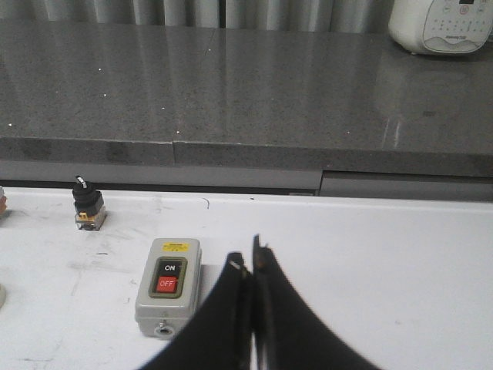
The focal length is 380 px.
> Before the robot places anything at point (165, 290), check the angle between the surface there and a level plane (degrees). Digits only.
2
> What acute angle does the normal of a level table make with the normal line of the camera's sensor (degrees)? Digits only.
53
